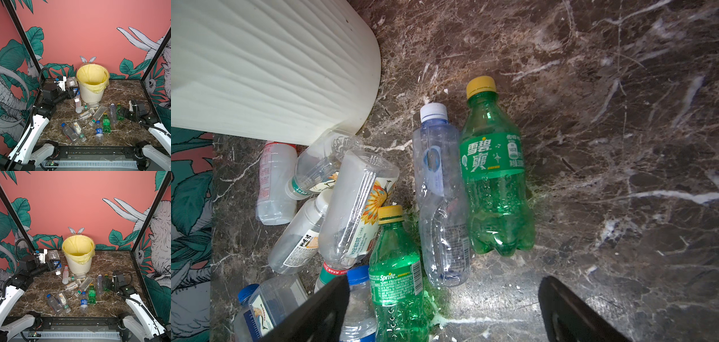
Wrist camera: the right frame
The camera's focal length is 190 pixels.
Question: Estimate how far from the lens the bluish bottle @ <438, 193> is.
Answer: The camera is 197 millimetres from the bluish bottle @ <438, 193>.

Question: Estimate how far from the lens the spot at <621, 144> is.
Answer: The camera is 178 millimetres from the spot at <621, 144>.

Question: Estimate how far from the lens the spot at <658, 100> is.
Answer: The camera is 170 millimetres from the spot at <658, 100>.

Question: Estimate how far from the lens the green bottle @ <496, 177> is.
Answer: The camera is 166 millimetres from the green bottle @ <496, 177>.

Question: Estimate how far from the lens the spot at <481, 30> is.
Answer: The camera is 243 millimetres from the spot at <481, 30>.

